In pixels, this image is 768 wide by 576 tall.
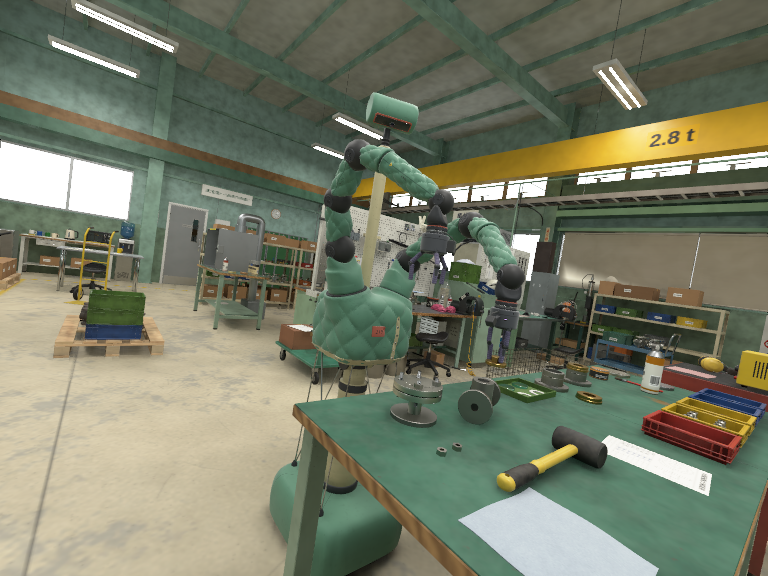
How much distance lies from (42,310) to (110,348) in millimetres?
2267

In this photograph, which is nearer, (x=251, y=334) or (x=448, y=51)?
(x=251, y=334)

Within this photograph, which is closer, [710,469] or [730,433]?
[710,469]

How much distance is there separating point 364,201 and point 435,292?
398.6 centimetres

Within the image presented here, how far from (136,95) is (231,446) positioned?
31.133ft

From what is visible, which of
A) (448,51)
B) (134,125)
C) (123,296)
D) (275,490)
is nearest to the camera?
(275,490)

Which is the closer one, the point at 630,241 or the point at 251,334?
the point at 251,334

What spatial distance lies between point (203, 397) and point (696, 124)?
6861 mm

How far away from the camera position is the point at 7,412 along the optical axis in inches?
81.39

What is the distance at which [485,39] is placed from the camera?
5821 millimetres

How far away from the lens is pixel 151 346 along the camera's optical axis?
3.45 metres

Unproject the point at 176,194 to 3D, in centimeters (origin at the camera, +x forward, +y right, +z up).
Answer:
(890.9, -526.6, 237.3)

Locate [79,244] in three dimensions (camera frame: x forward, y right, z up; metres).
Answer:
(7.847, -6.806, 0.972)

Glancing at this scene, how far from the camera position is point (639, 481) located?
2.420 ft

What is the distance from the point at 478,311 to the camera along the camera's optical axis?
4.50m

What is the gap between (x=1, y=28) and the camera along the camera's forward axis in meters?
6.72

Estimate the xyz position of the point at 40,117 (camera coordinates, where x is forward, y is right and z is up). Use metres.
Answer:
(6.955, -6.805, 3.378)

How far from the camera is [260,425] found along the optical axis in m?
2.37

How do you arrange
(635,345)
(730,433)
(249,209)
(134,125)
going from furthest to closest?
(249,209) > (134,125) > (635,345) > (730,433)

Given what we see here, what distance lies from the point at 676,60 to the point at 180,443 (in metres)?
8.42

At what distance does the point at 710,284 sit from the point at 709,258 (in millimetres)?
439

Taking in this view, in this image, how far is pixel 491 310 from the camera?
3.441ft

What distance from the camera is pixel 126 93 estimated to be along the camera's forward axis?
8.05 metres
